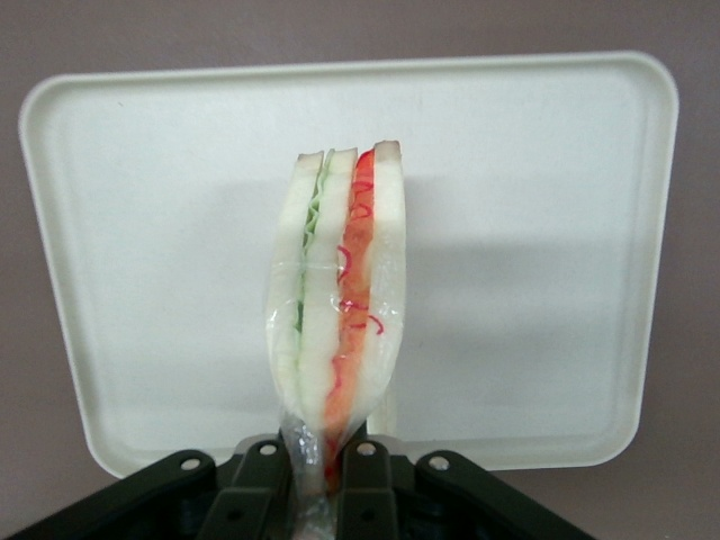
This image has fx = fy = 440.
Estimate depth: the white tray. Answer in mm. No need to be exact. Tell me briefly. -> Looks like 270 mm.
